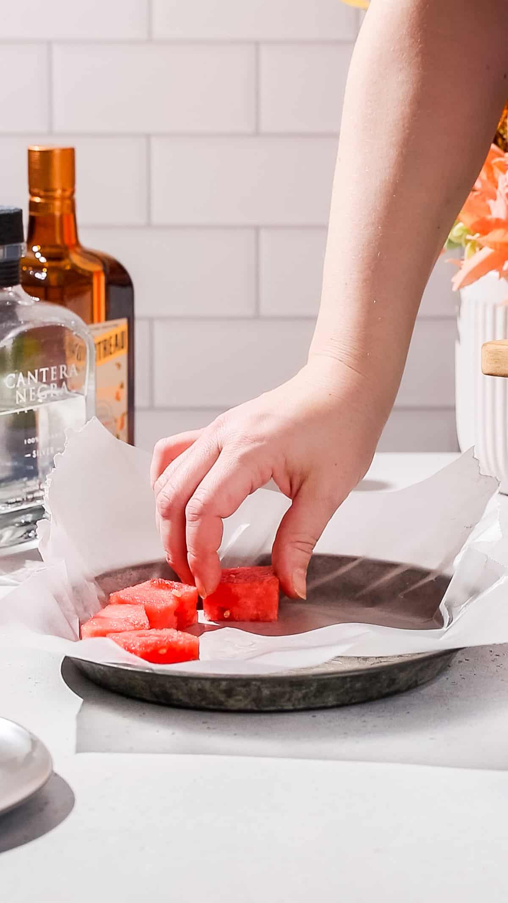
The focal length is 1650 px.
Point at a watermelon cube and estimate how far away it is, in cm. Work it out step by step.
Position in the image: (159, 645)
Opposite edges: (109, 639), (198, 650)
Size in pixels = √((198 - 109)² + (650 - 639)²) = 90 px
Actual size ≈ 5.3 cm
Distance from the camera = focal length · actual size / size in pixels = 1650 · 5.3 / 90 = 97.2 cm
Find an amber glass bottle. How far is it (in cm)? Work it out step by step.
Position in the image: (80, 282)
Opposite edges: (31, 149), (132, 442)
Size in pixels = √((132 - 31)² + (442 - 149)²) = 310 px
Actual size ≈ 25.3 cm
Distance from the camera = focal length · actual size / size in pixels = 1650 · 25.3 / 310 = 134.7 cm
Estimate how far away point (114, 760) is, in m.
0.884
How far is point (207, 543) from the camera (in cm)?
104.2
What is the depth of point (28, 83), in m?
1.824
